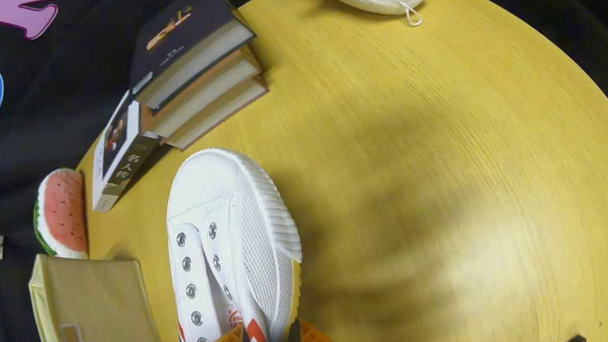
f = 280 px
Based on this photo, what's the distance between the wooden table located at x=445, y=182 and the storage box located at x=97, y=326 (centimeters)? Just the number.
44.9
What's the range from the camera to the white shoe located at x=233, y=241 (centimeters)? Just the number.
12.9
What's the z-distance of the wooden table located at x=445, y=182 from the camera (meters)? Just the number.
0.211
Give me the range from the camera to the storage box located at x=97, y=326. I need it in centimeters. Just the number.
23.6
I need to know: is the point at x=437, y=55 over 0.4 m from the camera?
No.
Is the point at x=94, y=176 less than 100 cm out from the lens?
Yes.
